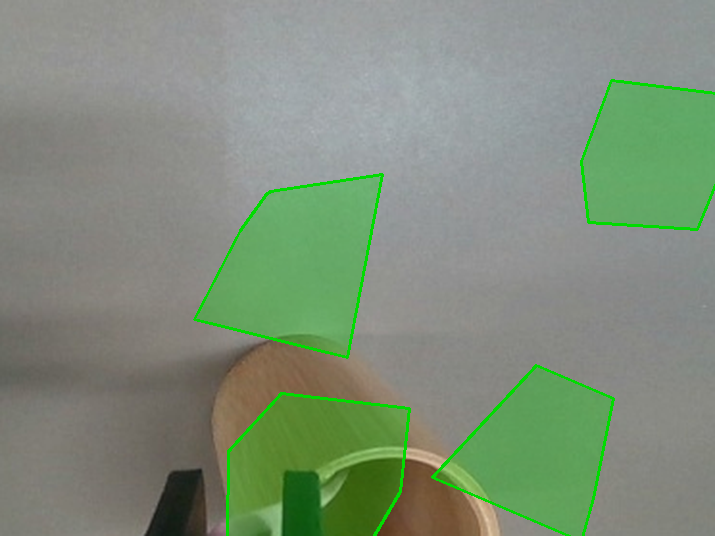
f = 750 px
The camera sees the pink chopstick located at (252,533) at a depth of 17.4 cm.
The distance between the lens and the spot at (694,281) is 39.1 cm.
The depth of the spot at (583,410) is 38.9 cm.
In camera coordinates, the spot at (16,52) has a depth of 29.0 cm.
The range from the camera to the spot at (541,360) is 37.8 cm.
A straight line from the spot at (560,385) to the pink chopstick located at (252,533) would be 24.3 cm long.
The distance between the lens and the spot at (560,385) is 38.3 cm.
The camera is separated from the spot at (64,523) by 33.2 cm.
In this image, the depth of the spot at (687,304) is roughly 39.3 cm.
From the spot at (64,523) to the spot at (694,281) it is 32.8 cm.
